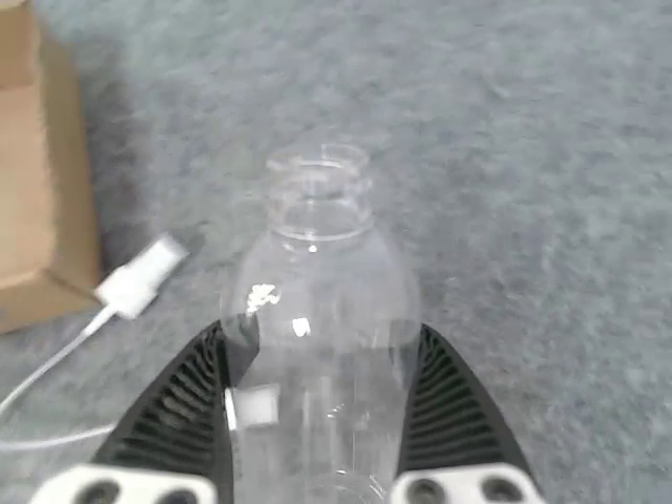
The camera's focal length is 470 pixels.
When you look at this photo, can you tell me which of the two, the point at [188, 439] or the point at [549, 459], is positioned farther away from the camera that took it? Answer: The point at [549, 459].
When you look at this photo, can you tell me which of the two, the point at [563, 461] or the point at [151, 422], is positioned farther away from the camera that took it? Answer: The point at [563, 461].
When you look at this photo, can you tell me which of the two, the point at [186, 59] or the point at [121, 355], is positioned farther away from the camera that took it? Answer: The point at [186, 59].
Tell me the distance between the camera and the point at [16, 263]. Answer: About 26.1 cm.
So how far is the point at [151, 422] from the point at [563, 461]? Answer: About 20.7 cm.
